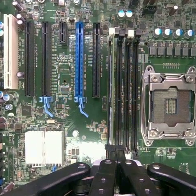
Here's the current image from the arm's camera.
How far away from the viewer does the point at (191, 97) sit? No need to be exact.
About 8 in
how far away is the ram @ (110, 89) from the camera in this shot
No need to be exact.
About 8 in
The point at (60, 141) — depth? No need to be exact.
About 8 in
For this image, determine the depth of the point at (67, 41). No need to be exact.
About 8 in
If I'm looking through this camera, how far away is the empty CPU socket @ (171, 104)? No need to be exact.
About 8 in
